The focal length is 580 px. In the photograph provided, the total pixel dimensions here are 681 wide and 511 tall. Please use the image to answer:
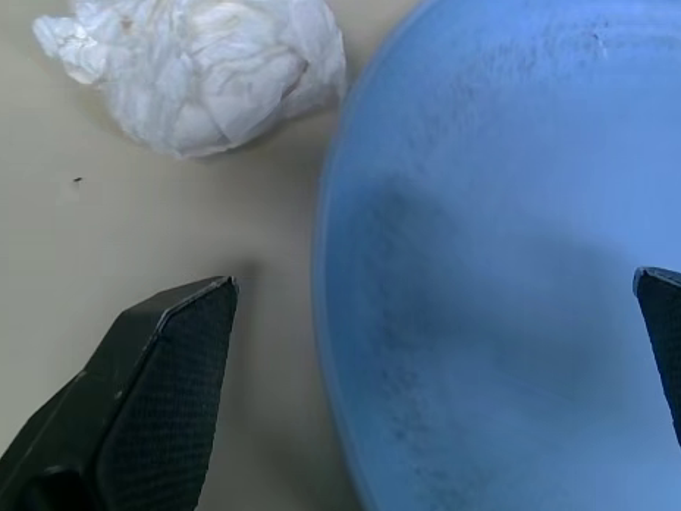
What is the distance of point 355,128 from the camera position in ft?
0.386

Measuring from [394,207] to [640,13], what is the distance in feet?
0.316

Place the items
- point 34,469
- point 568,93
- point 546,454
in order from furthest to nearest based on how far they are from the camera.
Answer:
point 568,93, point 546,454, point 34,469

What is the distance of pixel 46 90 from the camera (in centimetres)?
14.3

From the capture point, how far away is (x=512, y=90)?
14.3 centimetres

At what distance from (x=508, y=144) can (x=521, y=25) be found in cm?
3.2

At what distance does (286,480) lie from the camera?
0.337 feet

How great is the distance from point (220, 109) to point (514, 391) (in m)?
0.084

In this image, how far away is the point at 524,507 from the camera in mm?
107

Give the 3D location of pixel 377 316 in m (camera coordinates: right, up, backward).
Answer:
(0.008, -0.012, -0.116)

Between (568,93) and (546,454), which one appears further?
(568,93)

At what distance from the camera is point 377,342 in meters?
0.114

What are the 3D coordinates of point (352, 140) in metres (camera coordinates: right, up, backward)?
(0.003, 0.023, -0.118)

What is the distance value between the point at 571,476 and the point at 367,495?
41 mm

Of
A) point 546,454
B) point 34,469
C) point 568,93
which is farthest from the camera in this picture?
point 568,93

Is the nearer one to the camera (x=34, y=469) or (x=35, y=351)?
(x=34, y=469)

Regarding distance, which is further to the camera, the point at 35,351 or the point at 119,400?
the point at 35,351

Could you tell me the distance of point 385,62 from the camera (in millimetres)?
122

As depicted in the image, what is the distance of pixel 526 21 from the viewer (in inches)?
5.70

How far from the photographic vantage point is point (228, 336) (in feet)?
0.321

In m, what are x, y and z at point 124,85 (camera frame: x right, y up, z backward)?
(-0.046, 0.036, -0.127)

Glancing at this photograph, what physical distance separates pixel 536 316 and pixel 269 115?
0.071 meters

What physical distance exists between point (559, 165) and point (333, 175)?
6.3 centimetres
